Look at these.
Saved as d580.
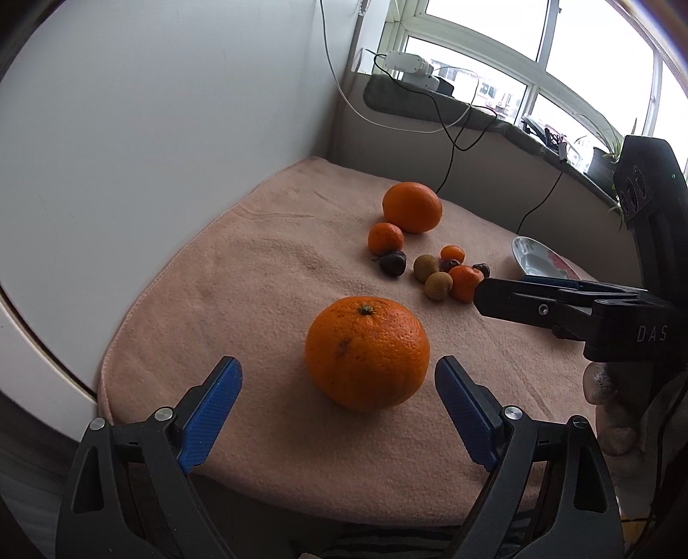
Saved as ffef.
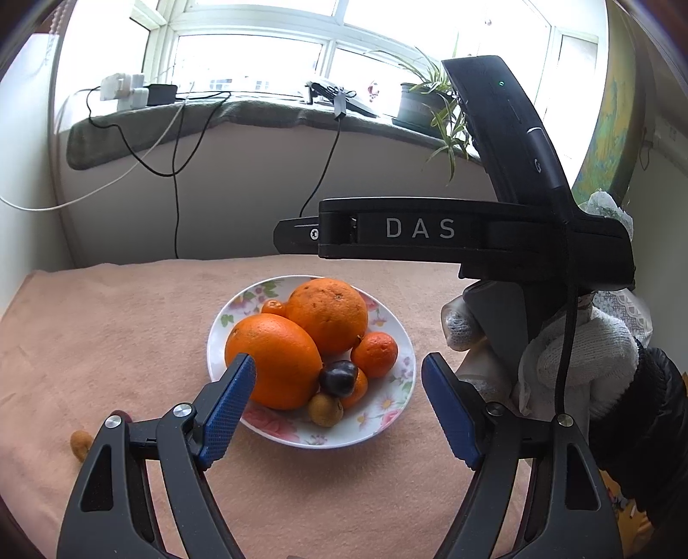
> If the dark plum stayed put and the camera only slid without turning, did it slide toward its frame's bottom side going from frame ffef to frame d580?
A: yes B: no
A
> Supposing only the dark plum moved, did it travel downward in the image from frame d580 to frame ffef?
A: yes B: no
A
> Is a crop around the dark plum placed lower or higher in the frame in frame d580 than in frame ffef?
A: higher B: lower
A
